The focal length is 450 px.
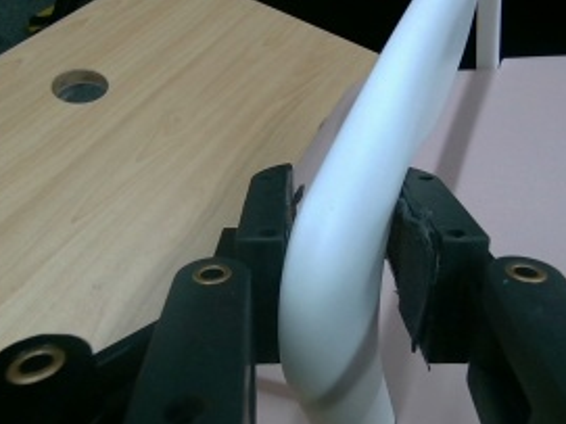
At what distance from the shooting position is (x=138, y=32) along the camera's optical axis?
503mm

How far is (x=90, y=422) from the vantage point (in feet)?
0.206

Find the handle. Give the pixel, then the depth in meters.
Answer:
(360, 224), 0.088 meters

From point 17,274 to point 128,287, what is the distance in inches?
2.95

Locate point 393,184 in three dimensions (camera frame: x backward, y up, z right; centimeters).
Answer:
(-9.5, 0.6, 2.4)

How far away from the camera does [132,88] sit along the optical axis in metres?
0.452

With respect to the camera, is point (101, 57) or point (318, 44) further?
point (318, 44)

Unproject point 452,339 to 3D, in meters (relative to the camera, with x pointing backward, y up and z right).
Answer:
(-0.084, -0.024, 0.032)

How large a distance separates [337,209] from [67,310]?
0.284 m

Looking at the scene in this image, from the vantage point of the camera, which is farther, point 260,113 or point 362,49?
point 362,49

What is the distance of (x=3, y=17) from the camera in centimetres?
149.6

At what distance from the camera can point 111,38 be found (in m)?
0.492

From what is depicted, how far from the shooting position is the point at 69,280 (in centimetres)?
32.8

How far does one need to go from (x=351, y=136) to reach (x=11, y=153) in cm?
37.8

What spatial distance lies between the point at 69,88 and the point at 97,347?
0.261 metres

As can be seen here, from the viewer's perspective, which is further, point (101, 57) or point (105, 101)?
point (101, 57)

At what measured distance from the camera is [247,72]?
49.2cm

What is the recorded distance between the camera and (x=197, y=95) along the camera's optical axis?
45.9 cm
